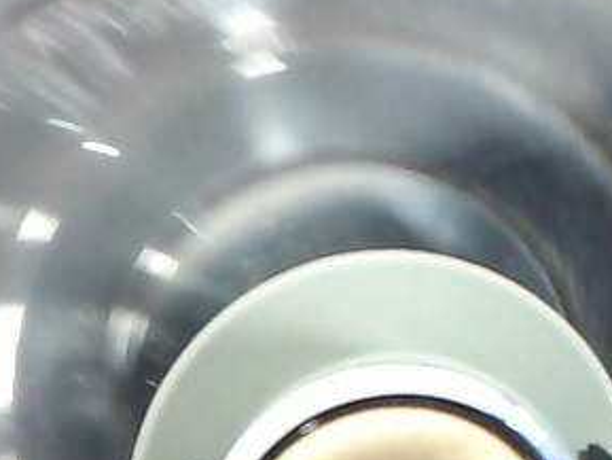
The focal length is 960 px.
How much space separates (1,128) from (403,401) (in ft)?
0.44

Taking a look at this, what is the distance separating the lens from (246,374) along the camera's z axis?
0.434 feet

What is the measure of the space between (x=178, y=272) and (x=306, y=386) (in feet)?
0.57

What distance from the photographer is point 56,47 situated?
20.7cm

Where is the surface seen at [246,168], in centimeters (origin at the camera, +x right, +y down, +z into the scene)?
(-1.6, -1.7, 27.4)

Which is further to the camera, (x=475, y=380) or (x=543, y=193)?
(x=543, y=193)

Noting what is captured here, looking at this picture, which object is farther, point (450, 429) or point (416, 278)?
point (416, 278)

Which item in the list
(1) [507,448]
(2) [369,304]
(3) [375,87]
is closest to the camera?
(1) [507,448]

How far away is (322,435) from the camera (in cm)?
10.6

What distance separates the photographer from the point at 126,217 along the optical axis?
10.33 inches

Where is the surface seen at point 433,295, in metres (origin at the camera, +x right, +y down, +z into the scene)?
(0.017, 0.009, 0.131)

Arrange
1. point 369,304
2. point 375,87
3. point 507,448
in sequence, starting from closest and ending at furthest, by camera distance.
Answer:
point 507,448 < point 369,304 < point 375,87

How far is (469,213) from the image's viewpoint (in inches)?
11.06

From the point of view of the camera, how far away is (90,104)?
0.23 metres

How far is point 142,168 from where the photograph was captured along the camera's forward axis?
256 millimetres

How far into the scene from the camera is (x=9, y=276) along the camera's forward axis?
238 millimetres

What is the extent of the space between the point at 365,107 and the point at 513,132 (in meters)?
0.04

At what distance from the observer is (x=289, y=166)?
27.7 centimetres

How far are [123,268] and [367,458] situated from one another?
0.17 m

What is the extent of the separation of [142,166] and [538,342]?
148 millimetres

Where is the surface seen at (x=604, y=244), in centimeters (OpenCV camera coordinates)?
(8.6, 0.4, 26.9)
